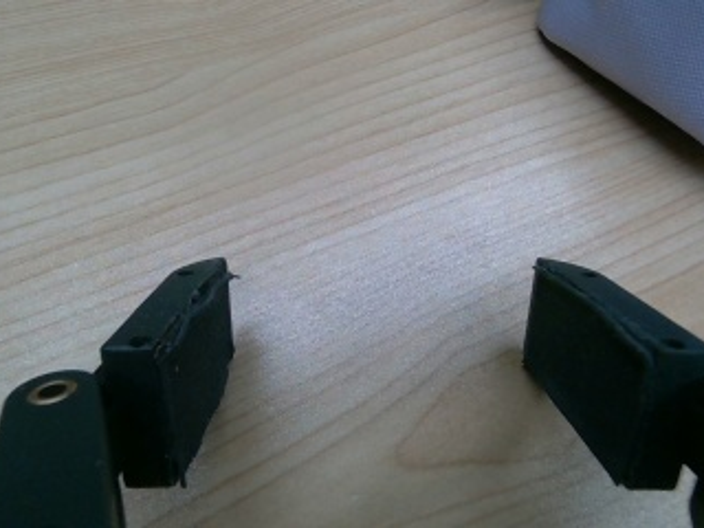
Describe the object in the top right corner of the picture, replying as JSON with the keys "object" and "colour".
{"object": "partly visible item with a woven, fabric-like texture", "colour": "greyish lavender"}
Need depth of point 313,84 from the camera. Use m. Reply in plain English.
Point 313,84 lies at roughly 0.151 m from the camera.
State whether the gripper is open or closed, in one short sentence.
The gripper is open, with a wide gap between its two jaws.
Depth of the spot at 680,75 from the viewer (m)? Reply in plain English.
From the lens, the spot at 680,75 is about 0.127 m away.
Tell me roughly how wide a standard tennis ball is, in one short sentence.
A standard tennis ball is about 6.7 centimetres in diameter.
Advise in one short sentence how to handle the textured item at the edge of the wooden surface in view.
Bring more of it into view before gripping it, then close the jaws gently so as not to crush it.
